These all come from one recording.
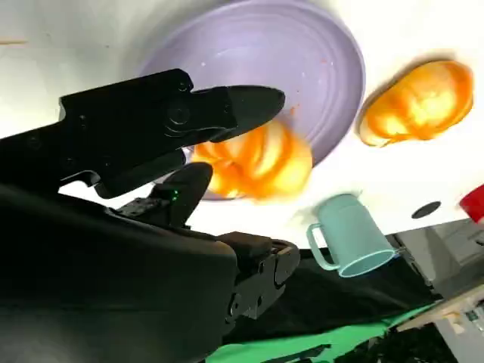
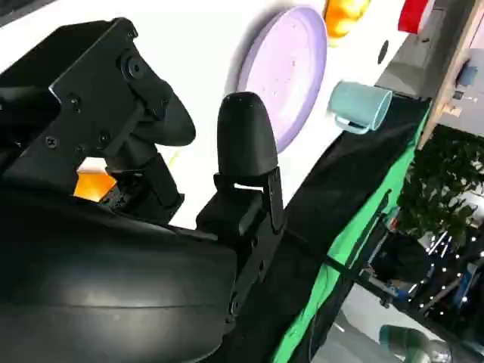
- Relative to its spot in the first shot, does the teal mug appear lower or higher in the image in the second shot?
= higher
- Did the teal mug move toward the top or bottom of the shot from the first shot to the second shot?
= top
